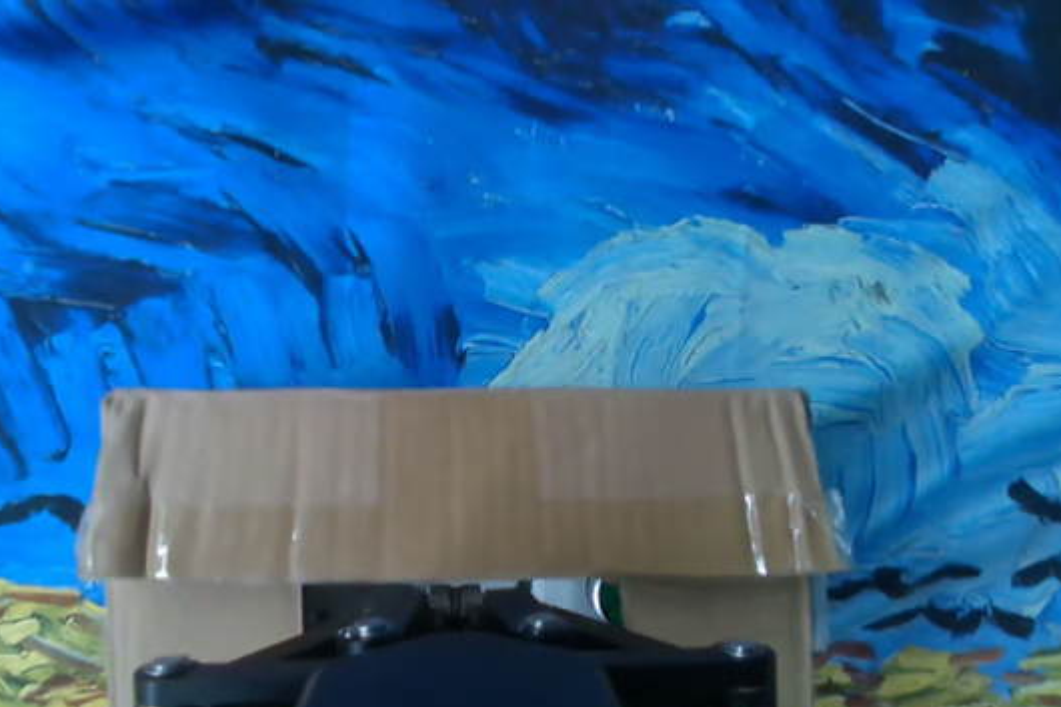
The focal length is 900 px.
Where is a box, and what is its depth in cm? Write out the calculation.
Pixel: (273, 491)
Endpoints: (81, 554), (843, 554)
Size in the image = 843 - 81 = 762 px
Actual size ≈ 20.5 cm
Depth = focal length · actual size / size in the image = 900 · 20.5 / 762 = 24.2 cm
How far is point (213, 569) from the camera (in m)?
0.245
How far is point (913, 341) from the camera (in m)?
0.413
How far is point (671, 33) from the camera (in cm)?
42.2
